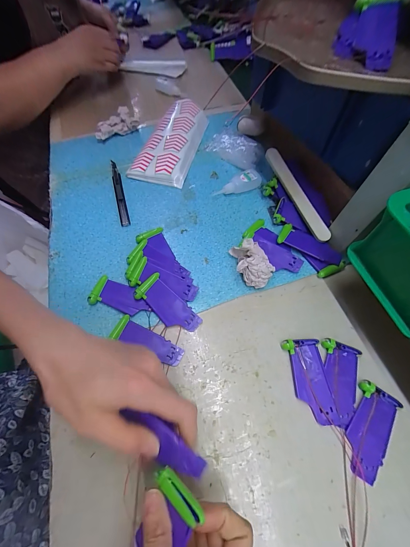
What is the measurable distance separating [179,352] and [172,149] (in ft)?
1.15

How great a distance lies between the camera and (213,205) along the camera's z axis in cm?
40.6

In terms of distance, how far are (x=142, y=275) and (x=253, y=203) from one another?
225mm

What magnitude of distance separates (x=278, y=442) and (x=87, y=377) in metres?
0.21

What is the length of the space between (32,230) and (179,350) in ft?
1.89

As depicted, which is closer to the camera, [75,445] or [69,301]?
[75,445]

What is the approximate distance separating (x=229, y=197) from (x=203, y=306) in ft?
0.67

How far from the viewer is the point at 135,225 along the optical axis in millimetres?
378

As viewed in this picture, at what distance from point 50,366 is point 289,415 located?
0.795 feet

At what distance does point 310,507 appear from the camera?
22.0 centimetres

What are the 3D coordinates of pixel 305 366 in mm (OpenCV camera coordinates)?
(116, 110, 280)

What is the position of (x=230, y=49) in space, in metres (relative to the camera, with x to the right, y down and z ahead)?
(0.065, -0.599, 0.672)

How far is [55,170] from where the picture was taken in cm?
42.7

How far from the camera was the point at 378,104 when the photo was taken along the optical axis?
0.28m

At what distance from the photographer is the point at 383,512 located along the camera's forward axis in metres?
0.22

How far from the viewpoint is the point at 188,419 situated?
17.3cm

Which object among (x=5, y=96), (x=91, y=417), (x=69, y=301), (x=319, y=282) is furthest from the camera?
(x=5, y=96)

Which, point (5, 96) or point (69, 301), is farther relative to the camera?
point (5, 96)

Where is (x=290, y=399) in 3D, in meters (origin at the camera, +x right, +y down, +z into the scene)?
(0.095, 0.142, 0.266)

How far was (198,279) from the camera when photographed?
33.8cm

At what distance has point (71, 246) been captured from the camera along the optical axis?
353 millimetres

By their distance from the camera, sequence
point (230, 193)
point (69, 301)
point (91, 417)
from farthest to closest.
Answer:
point (230, 193)
point (69, 301)
point (91, 417)

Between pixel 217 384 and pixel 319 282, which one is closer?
pixel 217 384
